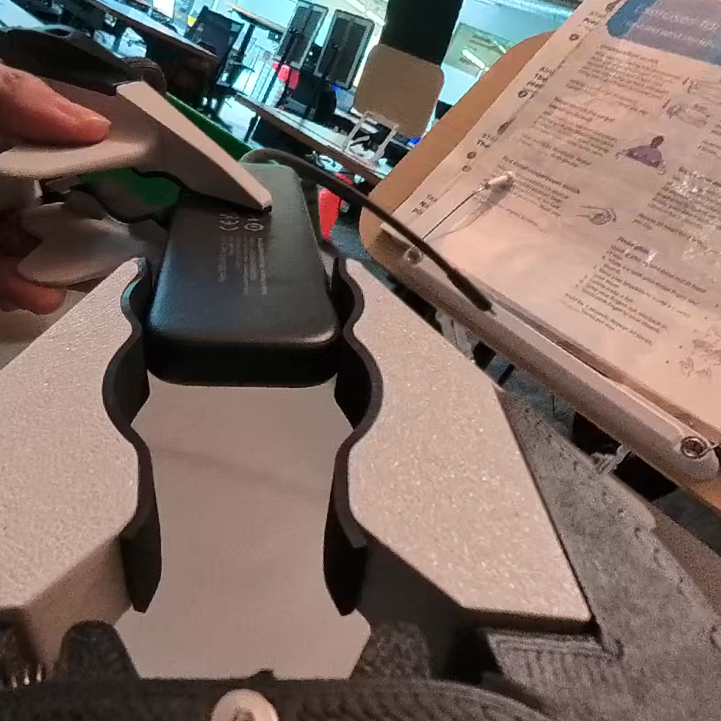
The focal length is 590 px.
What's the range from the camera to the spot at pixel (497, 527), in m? 0.078 m.
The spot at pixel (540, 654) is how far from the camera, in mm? 66 mm.
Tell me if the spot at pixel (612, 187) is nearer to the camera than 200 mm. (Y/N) N.
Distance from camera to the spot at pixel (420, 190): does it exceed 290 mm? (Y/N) Y.
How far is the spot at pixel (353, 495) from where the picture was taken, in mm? 78 mm.
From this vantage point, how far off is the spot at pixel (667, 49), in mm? 451 mm.
